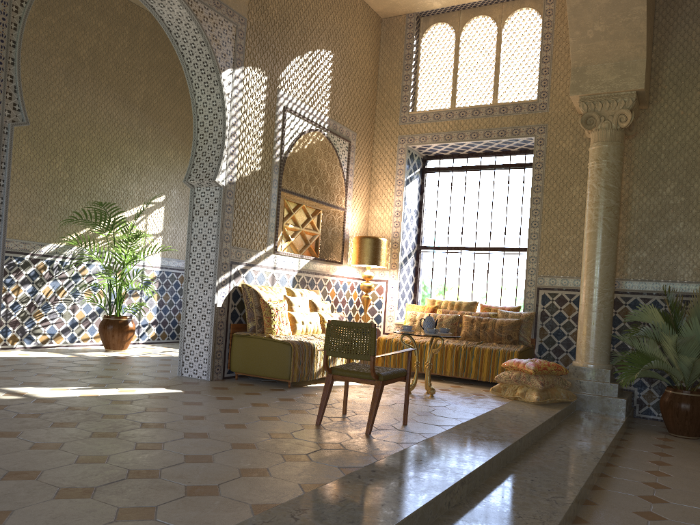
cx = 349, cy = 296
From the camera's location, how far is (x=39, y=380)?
8.60m

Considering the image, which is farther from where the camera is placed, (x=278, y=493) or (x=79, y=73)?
(x=79, y=73)

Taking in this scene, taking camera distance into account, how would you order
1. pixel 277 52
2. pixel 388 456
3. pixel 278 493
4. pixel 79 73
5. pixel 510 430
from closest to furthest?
pixel 278 493, pixel 388 456, pixel 510 430, pixel 277 52, pixel 79 73

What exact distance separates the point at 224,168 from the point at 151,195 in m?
5.96

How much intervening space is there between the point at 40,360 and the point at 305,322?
4731mm

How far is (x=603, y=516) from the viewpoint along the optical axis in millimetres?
5525

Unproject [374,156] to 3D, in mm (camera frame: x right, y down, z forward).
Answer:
(560, -3236, 13978)

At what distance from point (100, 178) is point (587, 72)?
10.3m

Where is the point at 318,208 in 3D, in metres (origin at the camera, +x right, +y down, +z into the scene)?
(-0.65, -1.83, 12.55)

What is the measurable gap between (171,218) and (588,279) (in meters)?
10.1

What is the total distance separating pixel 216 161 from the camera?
962cm

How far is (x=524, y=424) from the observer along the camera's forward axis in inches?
308

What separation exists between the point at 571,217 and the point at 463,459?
748cm

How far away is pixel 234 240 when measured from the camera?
996 centimetres

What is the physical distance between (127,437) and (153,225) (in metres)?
10.1

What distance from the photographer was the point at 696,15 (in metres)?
10.9

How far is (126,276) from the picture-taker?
13.2 m

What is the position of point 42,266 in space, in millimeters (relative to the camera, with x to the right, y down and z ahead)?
(-6338, -620, 12486)

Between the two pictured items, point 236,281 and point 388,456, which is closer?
point 388,456

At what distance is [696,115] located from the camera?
35.5ft

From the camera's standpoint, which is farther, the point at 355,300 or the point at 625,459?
the point at 355,300

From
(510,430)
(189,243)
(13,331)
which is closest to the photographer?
(510,430)

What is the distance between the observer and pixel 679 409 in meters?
9.38
